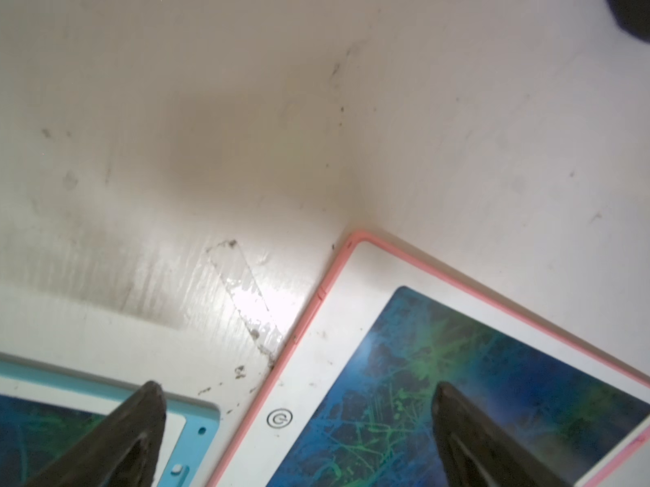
| claw tip to the tablet @ (401, 342) distance | 65 millimeters. |
